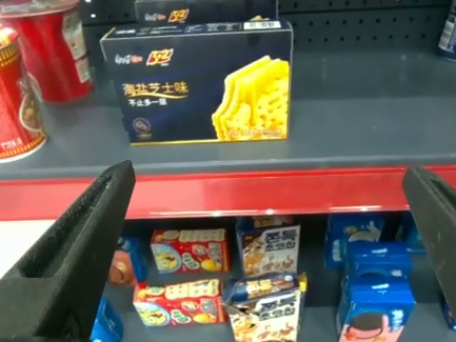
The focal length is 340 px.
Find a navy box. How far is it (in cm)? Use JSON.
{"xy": [206, 81], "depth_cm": 31.8}
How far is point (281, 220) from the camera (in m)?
0.63
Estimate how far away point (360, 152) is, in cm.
32.7
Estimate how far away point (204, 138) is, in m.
0.35
